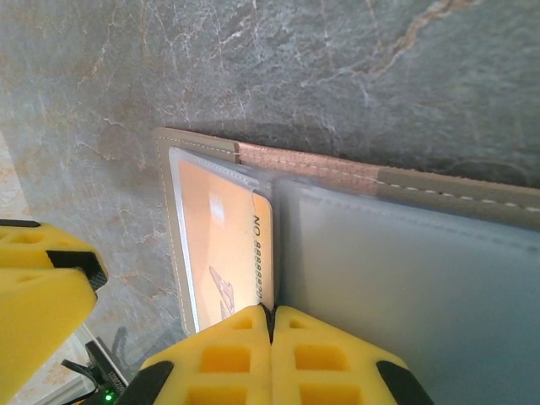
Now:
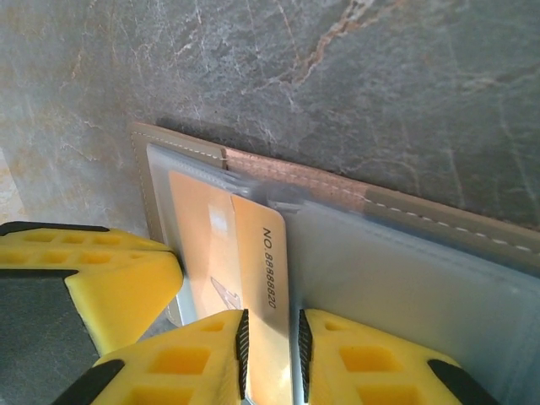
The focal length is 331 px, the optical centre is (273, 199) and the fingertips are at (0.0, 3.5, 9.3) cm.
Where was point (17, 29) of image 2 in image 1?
[33, 22]
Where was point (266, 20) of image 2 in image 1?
[341, 2]
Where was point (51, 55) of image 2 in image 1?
[71, 49]
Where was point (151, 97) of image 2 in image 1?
[186, 91]
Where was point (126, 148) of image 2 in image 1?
[152, 147]
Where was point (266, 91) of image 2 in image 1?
[333, 83]
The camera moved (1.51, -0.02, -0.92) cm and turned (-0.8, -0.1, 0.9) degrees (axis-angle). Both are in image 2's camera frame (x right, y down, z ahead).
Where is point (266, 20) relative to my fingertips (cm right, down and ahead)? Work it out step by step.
In image 1: (341, 2)
Lens distortion: small
With the camera's turn undone = (341, 2) rotated by (0.8, 0.1, -0.9) degrees = (339, -5)
Parallax in x = 339 - 266 = 73 px
Pixels from centre = 339 - 273 = 66 px
Depth = (focal length * move right - pixels from centre * move ahead) / parallax = (331 * 1.51 - 66 * (-0.92)) / 73 = (499.81 - (-60.72)) / 73 = 560.53 / 73 = 7.7 cm
Right of the camera = (x - centre x) * depth / focal length = (266 - 273) * 7.7 / 331 = -0.2 cm
Down from the camera = (y - centre y) * depth / focal length = (20 - 199) * 7.7 / 331 = -4.2 cm
From the fingertips = (right, down, depth) - fingertips = (-0.2, -4.2, 7.7) - (0.0, 3.5, 9.3) = (-0.2, -7.7, -1.6) cm
If I closed now, would that point be between the fingertips? no
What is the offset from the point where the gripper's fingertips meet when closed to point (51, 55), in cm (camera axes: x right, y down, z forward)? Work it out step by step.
In image 1: (71, 49)
Lens distortion: small
With the camera's turn undone = (71, 49) rotated by (0.8, 0.1, -0.9) degrees = (68, 47)
Parallax in x = 68 - 51 = 17 px
Pixels from centre = 68 - 273 = -205 px
Depth = (focal length * move right - pixels from centre * move ahead) / parallax = (331 * 1.51 - (-205) * (-0.92)) / 17 = (499.81 - 188.6) / 17 = 311.21 / 17 = 18.3 cm
Right of the camera ≈ -12.4 cm
Down from the camera ≈ -8.1 cm
From the fingertips = (right, down, depth) - fingertips = (-12.4, -8.1, 18.3) - (0.0, 3.5, 9.3) = (-12.4, -11.6, 9.0) cm
If I closed now, would that point be between the fingertips? no
